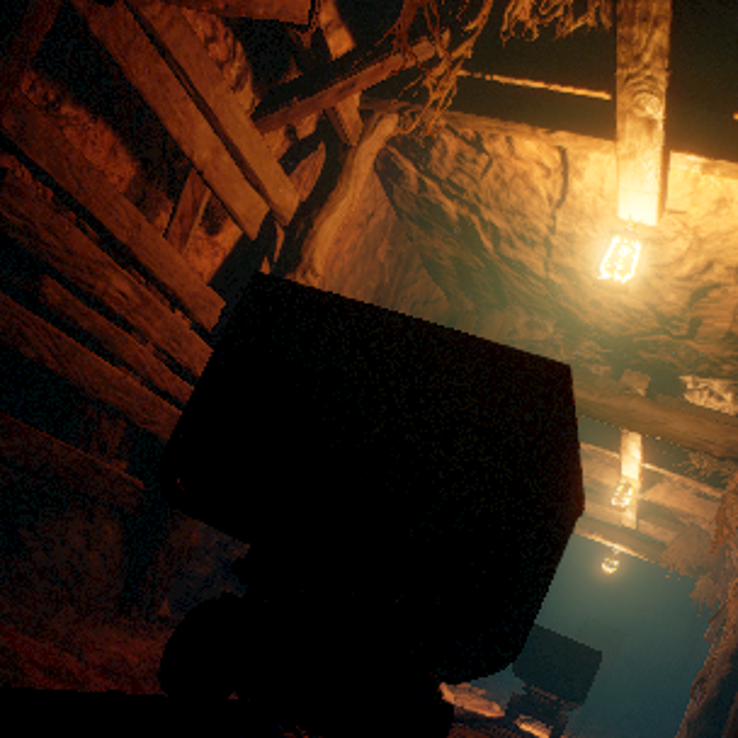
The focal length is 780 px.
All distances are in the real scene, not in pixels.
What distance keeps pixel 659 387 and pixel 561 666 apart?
3915 mm

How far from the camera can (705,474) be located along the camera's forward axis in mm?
10026

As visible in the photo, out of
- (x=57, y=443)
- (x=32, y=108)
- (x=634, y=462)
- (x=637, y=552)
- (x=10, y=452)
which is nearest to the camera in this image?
(x=32, y=108)

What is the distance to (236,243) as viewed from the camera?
5805 mm

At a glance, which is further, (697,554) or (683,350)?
(697,554)

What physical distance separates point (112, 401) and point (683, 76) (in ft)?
12.4

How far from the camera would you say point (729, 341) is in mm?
7117

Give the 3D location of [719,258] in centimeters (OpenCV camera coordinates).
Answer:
(274, -81, 627)

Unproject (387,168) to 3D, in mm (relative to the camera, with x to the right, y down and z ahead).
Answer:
(169, -1753, 7475)

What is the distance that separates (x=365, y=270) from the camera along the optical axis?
8.12m

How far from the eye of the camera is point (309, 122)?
5.90 metres

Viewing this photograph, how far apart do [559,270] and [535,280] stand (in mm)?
437

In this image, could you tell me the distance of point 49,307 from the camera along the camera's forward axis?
13.7ft

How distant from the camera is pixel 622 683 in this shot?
1953 cm

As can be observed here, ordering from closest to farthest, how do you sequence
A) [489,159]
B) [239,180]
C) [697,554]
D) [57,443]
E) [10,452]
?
[10,452]
[57,443]
[239,180]
[489,159]
[697,554]

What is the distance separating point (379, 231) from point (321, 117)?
2.33 m

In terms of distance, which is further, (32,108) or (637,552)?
(637,552)

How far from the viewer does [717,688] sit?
9133mm

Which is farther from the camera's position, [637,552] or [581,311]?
[637,552]

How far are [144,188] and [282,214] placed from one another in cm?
108

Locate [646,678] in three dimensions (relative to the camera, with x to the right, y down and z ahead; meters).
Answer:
(7.68, 8.55, 20.25)

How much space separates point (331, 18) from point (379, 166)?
207cm

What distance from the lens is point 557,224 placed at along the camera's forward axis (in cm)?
679
